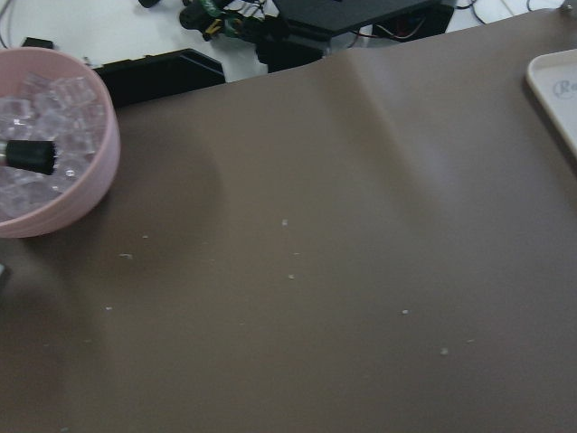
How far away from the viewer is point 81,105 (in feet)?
1.390

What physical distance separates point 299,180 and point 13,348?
0.321m

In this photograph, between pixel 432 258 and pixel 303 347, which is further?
pixel 432 258

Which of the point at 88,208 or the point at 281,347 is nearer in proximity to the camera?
the point at 281,347

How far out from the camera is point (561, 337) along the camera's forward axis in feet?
1.297

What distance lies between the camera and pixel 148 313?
15.84 inches

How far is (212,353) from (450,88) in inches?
16.41

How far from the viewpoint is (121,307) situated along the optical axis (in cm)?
40.4

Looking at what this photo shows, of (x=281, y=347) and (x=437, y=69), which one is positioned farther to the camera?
(x=437, y=69)

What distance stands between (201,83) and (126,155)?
0.134 meters

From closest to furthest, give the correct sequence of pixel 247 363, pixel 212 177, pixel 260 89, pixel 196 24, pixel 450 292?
1. pixel 247 363
2. pixel 450 292
3. pixel 212 177
4. pixel 260 89
5. pixel 196 24

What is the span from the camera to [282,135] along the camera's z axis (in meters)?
0.489

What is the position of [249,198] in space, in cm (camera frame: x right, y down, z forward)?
(-4.2, -1.9, 45.3)

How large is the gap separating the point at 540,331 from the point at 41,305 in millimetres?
477

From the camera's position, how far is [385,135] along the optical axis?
49.1cm

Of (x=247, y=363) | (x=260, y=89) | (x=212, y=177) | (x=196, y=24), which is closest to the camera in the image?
(x=247, y=363)

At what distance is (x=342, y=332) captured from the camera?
0.396 metres

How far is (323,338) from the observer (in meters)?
0.393

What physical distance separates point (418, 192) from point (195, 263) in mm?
249

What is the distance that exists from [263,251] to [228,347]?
99mm

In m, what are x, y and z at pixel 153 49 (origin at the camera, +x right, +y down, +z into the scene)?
(-0.199, -0.247, 0.622)

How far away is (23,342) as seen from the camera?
1.273 feet

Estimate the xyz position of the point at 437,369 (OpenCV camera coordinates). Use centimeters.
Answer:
(13.6, 14.0, 38.3)
